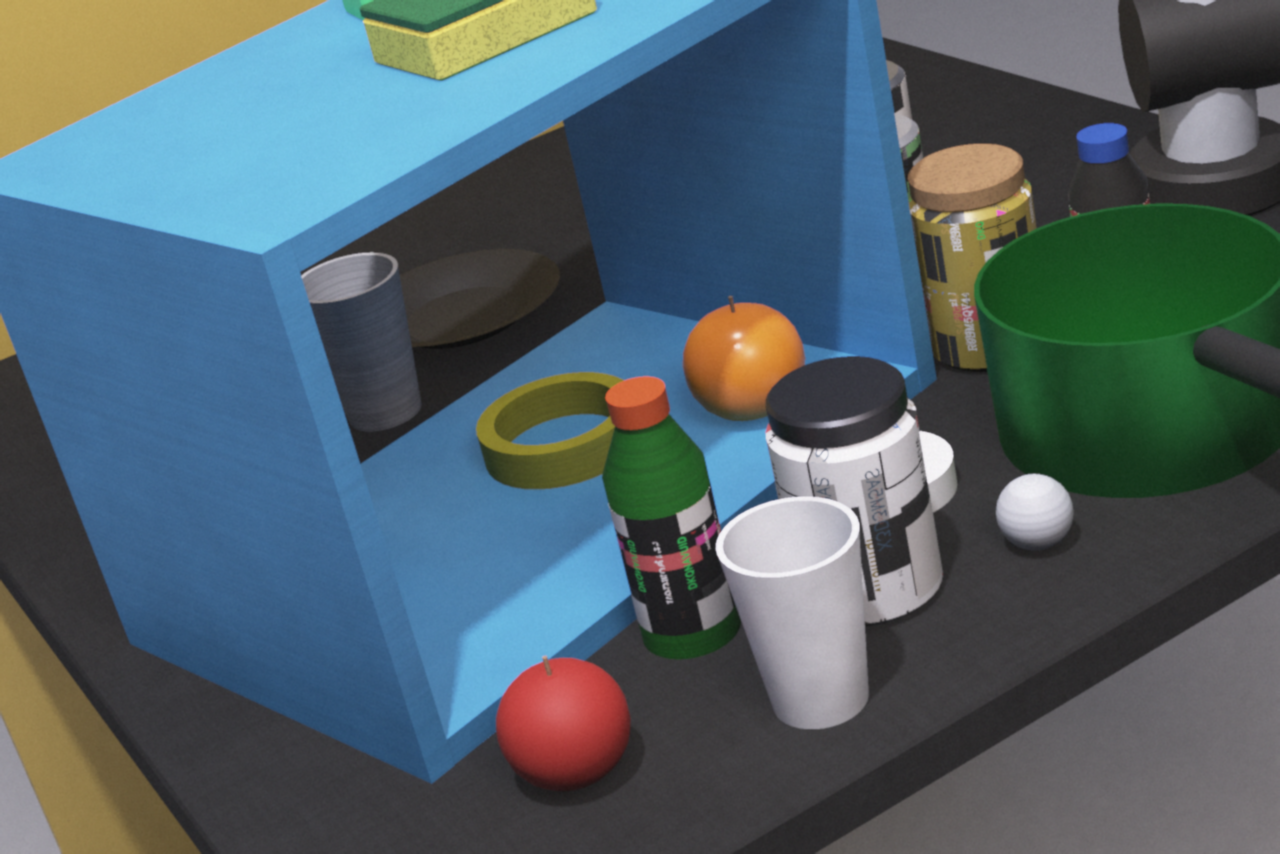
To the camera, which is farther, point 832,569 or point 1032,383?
point 1032,383

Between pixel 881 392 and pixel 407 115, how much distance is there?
26.8 cm

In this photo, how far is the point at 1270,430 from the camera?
113.8 cm

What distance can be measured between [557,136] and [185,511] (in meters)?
0.79

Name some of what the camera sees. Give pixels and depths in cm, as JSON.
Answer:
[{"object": "bottle", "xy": [666, 525], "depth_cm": 105.4}]

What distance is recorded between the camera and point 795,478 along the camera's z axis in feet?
3.44

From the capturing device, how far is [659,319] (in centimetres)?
141.1

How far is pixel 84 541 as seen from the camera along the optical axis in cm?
134.1

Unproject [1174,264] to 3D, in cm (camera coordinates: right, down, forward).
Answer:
(31.2, -9.5, 123.5)

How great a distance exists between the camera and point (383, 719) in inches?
41.20

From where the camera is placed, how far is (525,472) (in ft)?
4.08

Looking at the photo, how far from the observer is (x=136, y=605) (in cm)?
118.7

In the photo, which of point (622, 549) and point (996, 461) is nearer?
point (622, 549)

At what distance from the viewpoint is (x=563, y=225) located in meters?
1.63

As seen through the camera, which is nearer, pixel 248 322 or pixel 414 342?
pixel 248 322

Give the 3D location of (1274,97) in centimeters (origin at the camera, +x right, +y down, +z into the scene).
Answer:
(104.8, -54.4, 349.6)

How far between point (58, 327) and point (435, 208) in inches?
25.98

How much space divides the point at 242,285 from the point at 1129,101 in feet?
9.52
